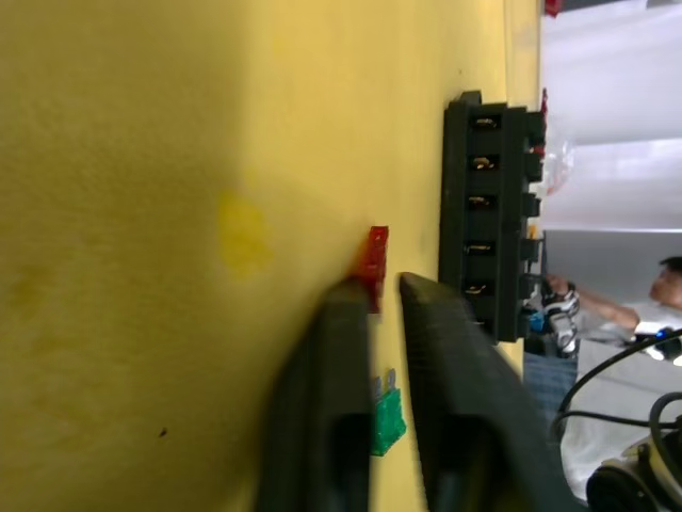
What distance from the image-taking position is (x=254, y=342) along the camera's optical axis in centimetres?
7.0

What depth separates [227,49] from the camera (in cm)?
6.5

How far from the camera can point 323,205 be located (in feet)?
0.29

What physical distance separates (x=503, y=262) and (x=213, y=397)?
0.14 meters

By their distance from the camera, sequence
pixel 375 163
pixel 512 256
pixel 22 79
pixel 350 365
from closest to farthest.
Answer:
pixel 22 79 → pixel 350 365 → pixel 375 163 → pixel 512 256

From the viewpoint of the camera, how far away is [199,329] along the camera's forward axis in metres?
0.06

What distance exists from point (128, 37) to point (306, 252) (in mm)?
46

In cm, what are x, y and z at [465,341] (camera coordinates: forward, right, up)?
(6.6, 2.0, -1.5)

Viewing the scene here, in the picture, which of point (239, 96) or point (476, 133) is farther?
point (476, 133)

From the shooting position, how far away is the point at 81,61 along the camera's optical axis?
0.154 feet

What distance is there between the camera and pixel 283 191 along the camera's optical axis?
77mm

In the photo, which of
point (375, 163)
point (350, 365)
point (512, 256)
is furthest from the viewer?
point (512, 256)

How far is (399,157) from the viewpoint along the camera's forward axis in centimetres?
12.8

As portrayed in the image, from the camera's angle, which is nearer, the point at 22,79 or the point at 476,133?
the point at 22,79

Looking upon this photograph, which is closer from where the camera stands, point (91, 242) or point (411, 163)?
point (91, 242)

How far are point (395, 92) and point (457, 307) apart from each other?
0.07 m

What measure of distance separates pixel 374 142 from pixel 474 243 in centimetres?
8.4

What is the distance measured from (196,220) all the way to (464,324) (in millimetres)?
46

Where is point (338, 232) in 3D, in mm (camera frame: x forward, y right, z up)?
(96, 0, 4)

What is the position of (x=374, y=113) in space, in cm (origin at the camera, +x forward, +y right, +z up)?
(11.1, 0.9, 3.6)

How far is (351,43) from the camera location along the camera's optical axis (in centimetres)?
9.8

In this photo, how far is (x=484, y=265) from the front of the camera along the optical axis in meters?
0.17

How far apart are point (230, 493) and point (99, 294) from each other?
0.129 feet
